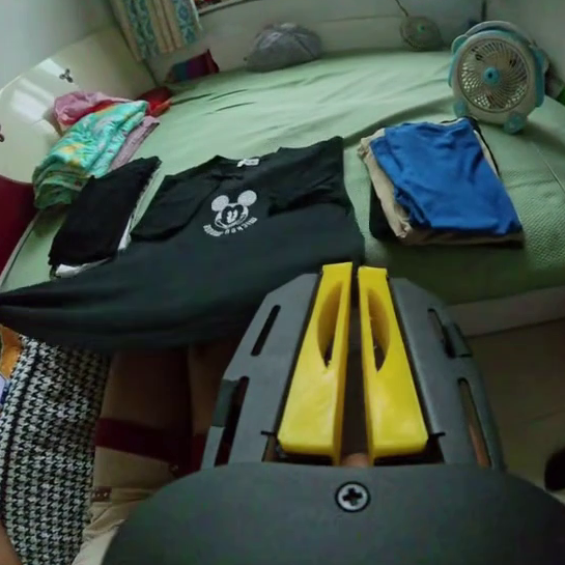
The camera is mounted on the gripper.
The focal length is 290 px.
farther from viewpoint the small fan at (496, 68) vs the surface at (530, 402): surface at (530, 402)
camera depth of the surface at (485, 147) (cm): 53.9
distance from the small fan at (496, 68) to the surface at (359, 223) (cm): 66.0
